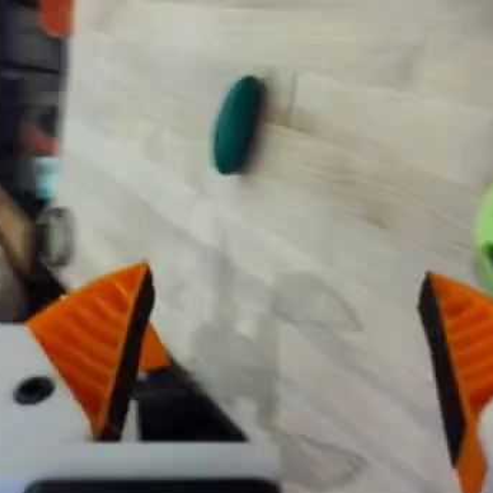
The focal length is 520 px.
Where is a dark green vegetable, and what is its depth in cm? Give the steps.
Pixel: (240, 112)
Endpoints: (224, 174), (249, 75)
Span in pixels = √((249 - 224)² + (174 - 75)²) = 102 px
True span ≈ 8.9 cm
Depth = focal length · true span / span in pixels = 520 · 8.9 / 102 = 45.4 cm
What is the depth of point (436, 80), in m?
0.33
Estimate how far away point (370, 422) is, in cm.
38.8
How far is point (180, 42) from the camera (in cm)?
58.1
